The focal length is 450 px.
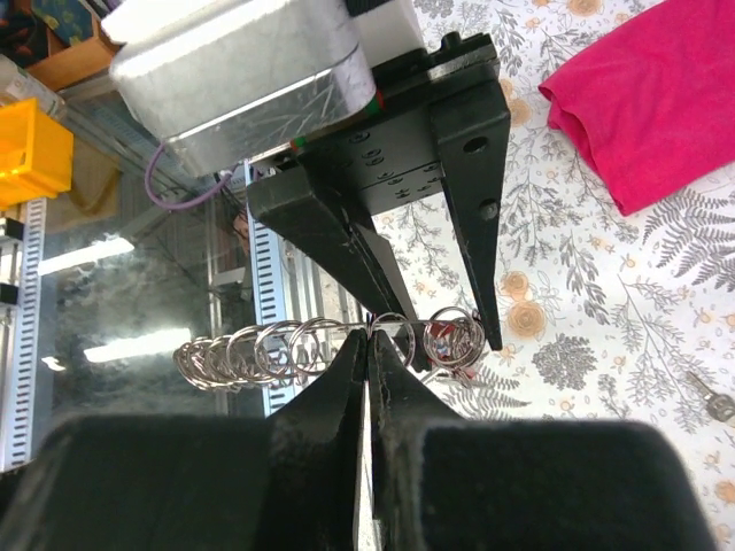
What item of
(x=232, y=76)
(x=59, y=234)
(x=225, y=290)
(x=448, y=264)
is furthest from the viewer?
(x=59, y=234)

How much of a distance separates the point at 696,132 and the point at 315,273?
0.456 meters

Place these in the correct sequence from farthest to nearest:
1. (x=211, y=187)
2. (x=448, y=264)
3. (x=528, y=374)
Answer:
(x=211, y=187) → (x=448, y=264) → (x=528, y=374)

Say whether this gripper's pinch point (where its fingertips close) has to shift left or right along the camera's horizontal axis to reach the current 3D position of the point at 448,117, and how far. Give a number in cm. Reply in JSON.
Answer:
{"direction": "right", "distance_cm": 2.1}

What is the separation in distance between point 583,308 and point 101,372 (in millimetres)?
605

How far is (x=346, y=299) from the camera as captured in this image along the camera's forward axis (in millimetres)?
544

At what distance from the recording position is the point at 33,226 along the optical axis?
2.241 feet

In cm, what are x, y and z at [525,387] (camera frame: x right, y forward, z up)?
(16.3, 47.5, -11.3)

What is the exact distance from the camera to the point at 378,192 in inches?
7.35

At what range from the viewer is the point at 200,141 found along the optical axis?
0.080m

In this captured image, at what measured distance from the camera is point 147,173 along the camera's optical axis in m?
0.651

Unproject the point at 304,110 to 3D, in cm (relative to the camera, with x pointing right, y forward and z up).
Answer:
(-1.2, 7.9, 3.0)

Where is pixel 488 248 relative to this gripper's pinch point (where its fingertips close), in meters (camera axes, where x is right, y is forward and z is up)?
(0.044, 0.017, 0.030)

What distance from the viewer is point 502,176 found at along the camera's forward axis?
0.459 feet

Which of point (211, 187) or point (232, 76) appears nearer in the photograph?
point (232, 76)

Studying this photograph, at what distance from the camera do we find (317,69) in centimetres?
7.4

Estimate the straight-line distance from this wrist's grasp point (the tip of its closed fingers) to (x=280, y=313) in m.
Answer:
0.423

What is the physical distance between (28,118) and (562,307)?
77.3 cm

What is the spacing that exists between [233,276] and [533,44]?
493mm

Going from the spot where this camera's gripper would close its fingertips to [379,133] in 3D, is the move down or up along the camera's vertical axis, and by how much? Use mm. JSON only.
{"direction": "up", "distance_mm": 61}

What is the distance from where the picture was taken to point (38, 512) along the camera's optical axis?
3.0 centimetres

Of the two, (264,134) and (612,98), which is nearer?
(264,134)

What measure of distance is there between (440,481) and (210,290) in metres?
0.598

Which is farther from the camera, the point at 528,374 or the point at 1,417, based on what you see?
the point at 1,417

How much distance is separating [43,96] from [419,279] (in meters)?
0.647

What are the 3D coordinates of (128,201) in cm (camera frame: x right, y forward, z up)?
(-35.9, 65.9, 11.7)

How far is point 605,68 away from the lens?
51.8 centimetres
